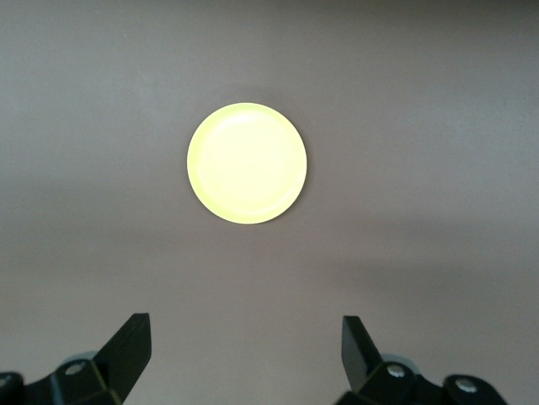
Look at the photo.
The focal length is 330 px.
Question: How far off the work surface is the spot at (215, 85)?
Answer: About 0 mm.

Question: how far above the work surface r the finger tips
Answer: About 369 mm.

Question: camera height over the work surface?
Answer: About 520 mm.

